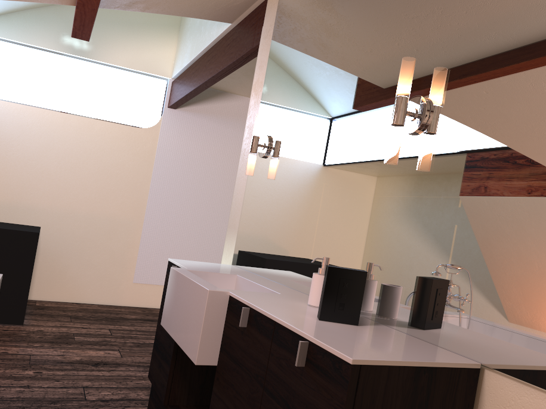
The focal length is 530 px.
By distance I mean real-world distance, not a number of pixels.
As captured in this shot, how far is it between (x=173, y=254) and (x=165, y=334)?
3297mm

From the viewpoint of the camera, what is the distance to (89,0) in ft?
8.44

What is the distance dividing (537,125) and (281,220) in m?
1.37

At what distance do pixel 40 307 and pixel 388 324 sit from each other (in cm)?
431

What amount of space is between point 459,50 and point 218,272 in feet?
4.73

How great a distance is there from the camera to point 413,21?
71.0 inches

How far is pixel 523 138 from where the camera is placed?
1274mm

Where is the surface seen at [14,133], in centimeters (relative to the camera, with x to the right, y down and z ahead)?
(-254, -70, 522)

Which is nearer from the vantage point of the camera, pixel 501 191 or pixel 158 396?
pixel 501 191

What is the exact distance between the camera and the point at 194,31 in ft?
16.9

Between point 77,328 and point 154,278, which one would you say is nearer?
point 77,328

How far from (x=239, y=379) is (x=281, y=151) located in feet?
4.11

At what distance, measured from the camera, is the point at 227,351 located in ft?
5.91

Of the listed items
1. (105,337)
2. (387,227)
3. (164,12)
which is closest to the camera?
(387,227)

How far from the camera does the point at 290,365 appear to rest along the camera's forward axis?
1370 mm

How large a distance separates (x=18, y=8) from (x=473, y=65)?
16.4 ft

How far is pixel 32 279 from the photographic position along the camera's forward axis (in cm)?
531

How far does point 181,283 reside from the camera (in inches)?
86.1

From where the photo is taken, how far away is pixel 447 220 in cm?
145

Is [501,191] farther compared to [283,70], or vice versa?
[283,70]

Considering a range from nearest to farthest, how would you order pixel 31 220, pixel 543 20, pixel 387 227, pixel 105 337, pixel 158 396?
pixel 543 20 → pixel 387 227 → pixel 158 396 → pixel 105 337 → pixel 31 220

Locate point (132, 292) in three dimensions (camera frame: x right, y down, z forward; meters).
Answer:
(-1.52, 0.96, 5.71)

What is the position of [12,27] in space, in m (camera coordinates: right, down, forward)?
(-2.55, -1.73, 5.23)
